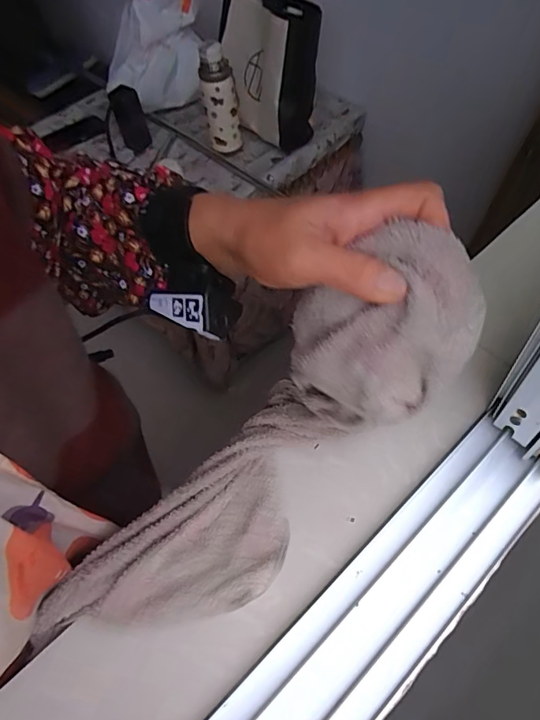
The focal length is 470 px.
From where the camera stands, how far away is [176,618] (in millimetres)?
276

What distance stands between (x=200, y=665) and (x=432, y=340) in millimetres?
236

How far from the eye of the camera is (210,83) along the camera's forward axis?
3.862 ft

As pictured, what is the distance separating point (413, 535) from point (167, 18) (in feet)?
4.752

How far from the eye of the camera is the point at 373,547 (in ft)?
0.993

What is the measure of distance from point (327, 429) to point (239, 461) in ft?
0.221

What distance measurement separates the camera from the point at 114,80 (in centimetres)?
135.8

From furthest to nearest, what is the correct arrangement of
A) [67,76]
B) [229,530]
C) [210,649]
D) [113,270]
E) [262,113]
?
[67,76] → [262,113] → [113,270] → [229,530] → [210,649]

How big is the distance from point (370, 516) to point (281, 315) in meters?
1.286

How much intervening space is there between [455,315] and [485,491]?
0.163 metres

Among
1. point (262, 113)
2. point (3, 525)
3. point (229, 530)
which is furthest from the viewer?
point (262, 113)

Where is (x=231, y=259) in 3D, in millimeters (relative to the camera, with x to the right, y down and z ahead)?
(-23, -62, 307)

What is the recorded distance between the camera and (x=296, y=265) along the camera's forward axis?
0.257 meters

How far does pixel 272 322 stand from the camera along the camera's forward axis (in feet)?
5.192

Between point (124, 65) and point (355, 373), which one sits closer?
point (355, 373)

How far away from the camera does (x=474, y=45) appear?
1052 mm

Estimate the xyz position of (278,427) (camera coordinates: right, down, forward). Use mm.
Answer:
(7, 50, 338)

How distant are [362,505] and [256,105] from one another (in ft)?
4.075

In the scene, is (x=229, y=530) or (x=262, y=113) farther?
(x=262, y=113)

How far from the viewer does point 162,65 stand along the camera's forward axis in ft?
4.482

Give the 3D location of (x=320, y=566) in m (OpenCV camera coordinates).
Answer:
(0.035, 0.140, 0.298)

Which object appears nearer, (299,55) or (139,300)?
(139,300)

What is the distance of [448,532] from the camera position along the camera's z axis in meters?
0.310
